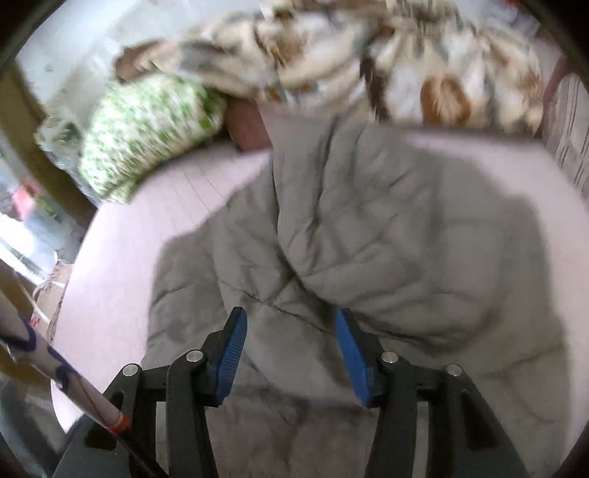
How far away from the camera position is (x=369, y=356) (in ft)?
0.231

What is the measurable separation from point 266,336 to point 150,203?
459 mm

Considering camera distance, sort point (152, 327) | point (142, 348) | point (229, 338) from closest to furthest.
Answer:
point (229, 338) < point (152, 327) < point (142, 348)

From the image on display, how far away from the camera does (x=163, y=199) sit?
1.434ft

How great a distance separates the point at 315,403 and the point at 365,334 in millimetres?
119

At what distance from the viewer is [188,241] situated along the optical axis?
0.244 metres

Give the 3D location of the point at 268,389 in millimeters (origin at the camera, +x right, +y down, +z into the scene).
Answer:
(-22, 131, 166)

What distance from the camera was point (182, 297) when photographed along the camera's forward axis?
0.201m

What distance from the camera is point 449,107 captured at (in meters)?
0.309

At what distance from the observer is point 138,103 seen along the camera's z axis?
328mm

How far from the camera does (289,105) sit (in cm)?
37.1

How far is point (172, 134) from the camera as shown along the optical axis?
0.364 metres

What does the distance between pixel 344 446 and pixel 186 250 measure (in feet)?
0.819

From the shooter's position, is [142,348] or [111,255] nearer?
[142,348]

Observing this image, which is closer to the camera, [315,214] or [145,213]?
[315,214]

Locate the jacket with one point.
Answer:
[350,239]

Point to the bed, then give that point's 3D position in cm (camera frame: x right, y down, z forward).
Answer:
[178,189], at (-25.1, -11.0, 44.1)

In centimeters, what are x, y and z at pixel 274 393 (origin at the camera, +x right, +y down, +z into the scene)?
(-1.7, 13.3, 16.4)

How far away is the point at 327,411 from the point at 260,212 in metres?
0.176
